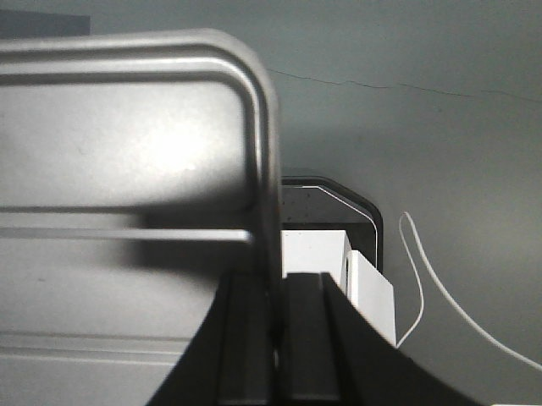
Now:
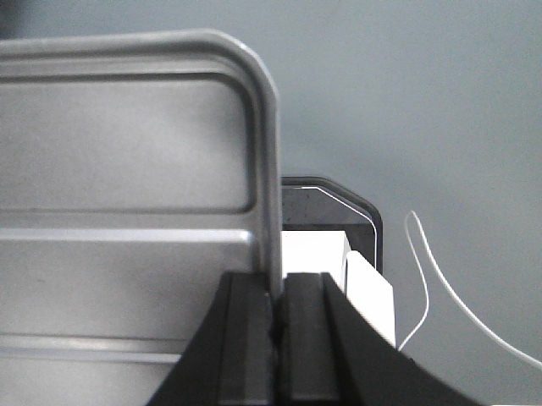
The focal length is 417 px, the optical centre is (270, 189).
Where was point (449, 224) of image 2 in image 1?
[449, 223]
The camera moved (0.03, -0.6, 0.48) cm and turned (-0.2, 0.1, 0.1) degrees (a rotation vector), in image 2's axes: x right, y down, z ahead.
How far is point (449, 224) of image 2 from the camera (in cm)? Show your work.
Same point in image 1: (449, 223)
Lens distortion: small
With the camera's turn undone = (449, 223) rotated by (0.2, -0.1, -0.1) degrees = (448, 221)
Shift in y = 221 - 224 = -3 px, too small to triangulate
Estimated depth ~ 92.5 cm
